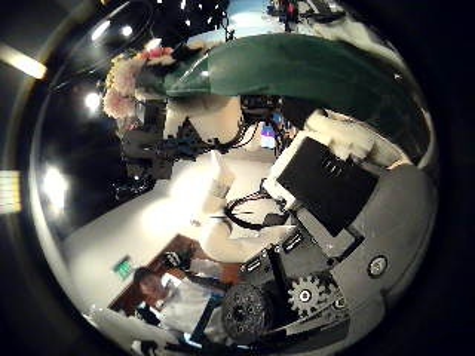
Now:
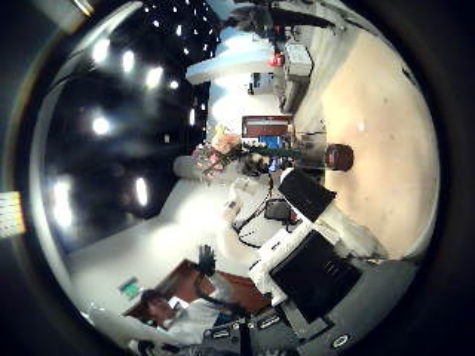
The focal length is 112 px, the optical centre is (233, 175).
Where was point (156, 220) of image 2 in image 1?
[149, 194]
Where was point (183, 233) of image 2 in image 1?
[176, 207]
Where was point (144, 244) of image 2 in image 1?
[138, 219]
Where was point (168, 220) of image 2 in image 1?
[161, 194]
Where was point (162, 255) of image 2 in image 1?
[155, 230]
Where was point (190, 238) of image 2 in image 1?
[182, 211]
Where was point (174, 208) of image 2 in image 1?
[166, 183]
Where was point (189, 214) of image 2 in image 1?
[182, 188]
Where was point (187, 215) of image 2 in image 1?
[181, 189]
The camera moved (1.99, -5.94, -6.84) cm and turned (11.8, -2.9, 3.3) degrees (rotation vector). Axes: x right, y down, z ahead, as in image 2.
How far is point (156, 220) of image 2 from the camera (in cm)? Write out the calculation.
In image 1: (149, 194)
Lens distortion: too large to triangulate
Estimated depth ~ 224.4 cm
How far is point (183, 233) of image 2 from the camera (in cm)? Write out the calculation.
In image 1: (176, 207)
Lens distortion: too large to triangulate
Estimated depth ~ 193.8 cm
